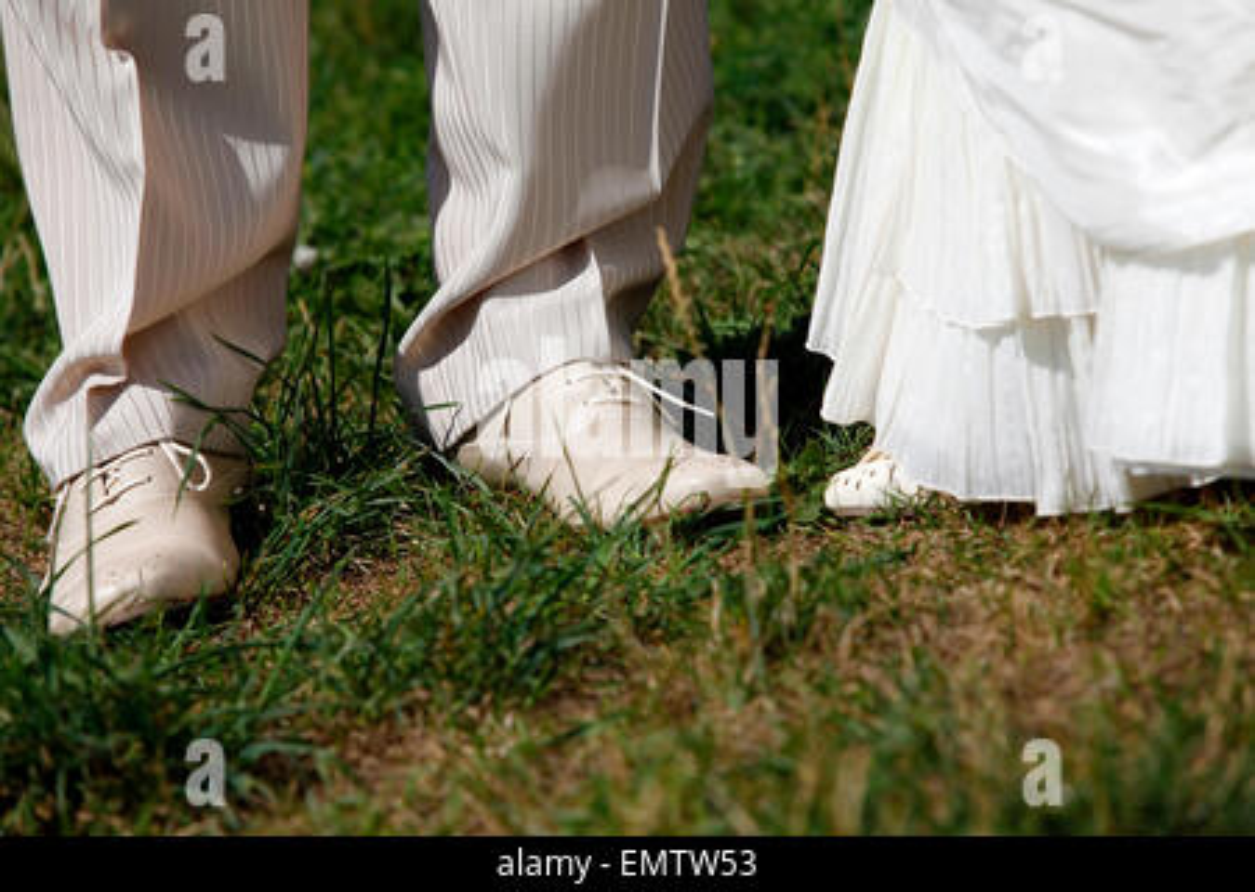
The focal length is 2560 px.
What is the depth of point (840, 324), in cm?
214.8
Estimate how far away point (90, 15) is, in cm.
208.0
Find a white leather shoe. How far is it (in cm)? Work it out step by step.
Location: (603, 450)
Edge pixels: (481, 425), (768, 486)
Span in the image = sqrt((768 - 481)^2 + (486 - 425)^2) = 293 px
Physical span: about 25.0 cm
Distance from the camera = focal length * physical span / span in the image = 2560 * 25.0 / 293 = 218.4 cm
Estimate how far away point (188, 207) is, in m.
2.16
